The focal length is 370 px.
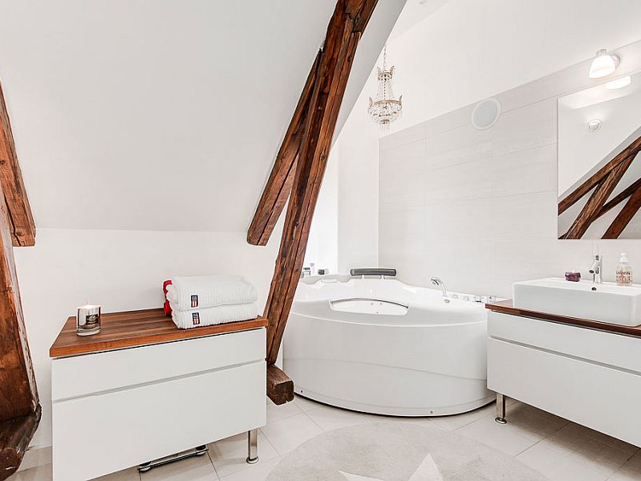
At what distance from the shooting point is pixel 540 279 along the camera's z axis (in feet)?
8.49

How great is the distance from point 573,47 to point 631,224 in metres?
1.21

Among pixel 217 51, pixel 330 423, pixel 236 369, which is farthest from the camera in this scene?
pixel 330 423

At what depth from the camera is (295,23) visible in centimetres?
157

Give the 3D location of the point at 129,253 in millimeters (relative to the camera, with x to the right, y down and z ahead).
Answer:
(-1086, 73, 2105)

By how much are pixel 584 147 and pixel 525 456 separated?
188 centimetres

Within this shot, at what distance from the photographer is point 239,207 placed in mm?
2293

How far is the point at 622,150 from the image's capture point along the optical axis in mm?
2257

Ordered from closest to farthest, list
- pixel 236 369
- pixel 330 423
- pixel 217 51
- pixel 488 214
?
pixel 217 51, pixel 236 369, pixel 330 423, pixel 488 214

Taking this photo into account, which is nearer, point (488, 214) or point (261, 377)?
point (261, 377)

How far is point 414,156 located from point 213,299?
253 cm

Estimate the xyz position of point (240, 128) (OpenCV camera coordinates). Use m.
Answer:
(-0.40, -0.55, 1.85)

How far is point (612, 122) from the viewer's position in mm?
2288

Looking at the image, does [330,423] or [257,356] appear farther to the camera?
[330,423]

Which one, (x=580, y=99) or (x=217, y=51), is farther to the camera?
(x=580, y=99)

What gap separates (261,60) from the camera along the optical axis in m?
1.62

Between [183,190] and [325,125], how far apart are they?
0.87 metres

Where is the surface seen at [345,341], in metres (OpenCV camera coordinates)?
(0.16, 0.67, 2.49)

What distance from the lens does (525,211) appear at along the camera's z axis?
2.71 meters

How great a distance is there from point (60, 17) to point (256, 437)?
6.46 ft

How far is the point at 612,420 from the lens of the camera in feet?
6.01

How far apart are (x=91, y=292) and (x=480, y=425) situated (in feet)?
7.81

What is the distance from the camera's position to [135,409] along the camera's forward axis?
159 cm
